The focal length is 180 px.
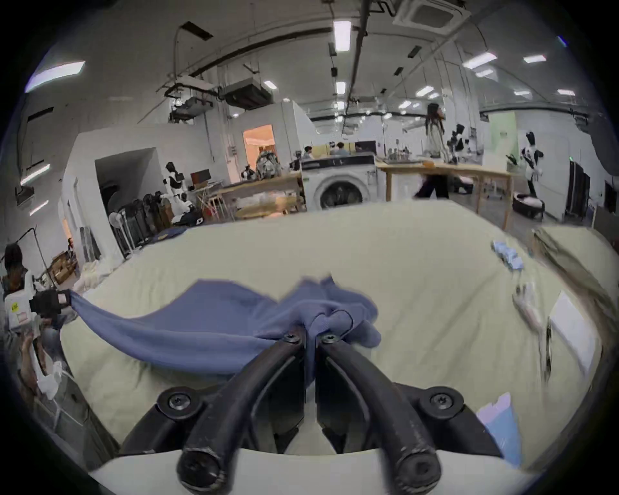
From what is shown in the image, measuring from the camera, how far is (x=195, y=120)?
4600 millimetres

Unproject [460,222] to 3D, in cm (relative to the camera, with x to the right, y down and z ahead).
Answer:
(63.7, -10.5, 59.6)

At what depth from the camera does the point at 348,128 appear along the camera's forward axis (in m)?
6.736

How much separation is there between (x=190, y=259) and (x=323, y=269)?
57.6cm

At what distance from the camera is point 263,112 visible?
5.086 m

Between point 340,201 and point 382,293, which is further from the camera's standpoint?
point 340,201

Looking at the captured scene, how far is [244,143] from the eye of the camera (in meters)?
5.662

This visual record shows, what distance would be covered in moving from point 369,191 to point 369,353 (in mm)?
1357

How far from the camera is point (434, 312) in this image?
0.940 ft

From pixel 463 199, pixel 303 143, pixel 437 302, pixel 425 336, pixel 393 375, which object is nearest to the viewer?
pixel 393 375

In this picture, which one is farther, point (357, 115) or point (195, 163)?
point (357, 115)

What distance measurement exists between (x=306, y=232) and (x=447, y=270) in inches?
20.72

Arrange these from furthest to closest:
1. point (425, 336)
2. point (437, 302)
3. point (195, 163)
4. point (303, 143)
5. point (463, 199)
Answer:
point (303, 143)
point (195, 163)
point (463, 199)
point (437, 302)
point (425, 336)

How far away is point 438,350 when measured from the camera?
217 millimetres

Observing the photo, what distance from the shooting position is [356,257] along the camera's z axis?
1.687 feet

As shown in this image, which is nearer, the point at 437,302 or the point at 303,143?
the point at 437,302

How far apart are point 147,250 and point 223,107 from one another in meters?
6.551

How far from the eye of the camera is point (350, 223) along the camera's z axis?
29.63 inches

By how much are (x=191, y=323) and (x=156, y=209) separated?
5.020 metres

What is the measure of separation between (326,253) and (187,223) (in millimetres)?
3785

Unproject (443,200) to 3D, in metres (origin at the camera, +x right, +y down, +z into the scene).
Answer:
(0.786, -0.276, 0.868)

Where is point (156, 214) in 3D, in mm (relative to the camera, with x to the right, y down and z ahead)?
(-3957, -864, 3612)

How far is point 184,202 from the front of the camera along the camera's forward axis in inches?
130.09
